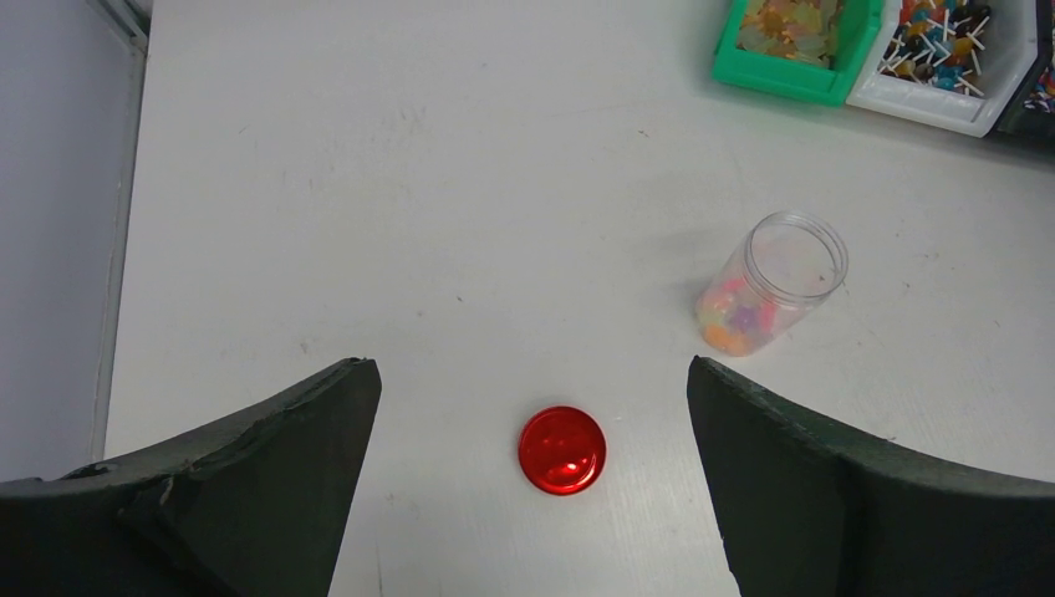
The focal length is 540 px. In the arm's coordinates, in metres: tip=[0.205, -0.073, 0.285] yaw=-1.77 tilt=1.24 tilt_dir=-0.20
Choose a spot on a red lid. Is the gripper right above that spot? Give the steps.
Red lid: at (562, 448)
Spot straight below the gripper: (540, 457)
Offset right in the image: about 0.016 m
Offset up in the image: about 0.006 m
Image right, in the arm's axes = (cos(yaw), sin(yaw)) = (cos(-1.77), sin(-1.77)) = (-0.198, -0.980)
Image up, in the arm's axes = (-sin(yaw), cos(yaw)) = (0.980, -0.198)
Move = offset right * image right + offset up * image up = 0.016 * (-0.198, -0.980) + 0.006 * (0.980, -0.198) = (0.003, -0.017) m
New position = tip + move = (0.205, -0.073) + (0.003, -0.017) = (0.208, -0.090) m
Length of the move = sqrt(0.003^2 + (-0.017)^2) = 0.017 m
Lined up (within 0.02 m)? 0.017 < 0.02, so yes
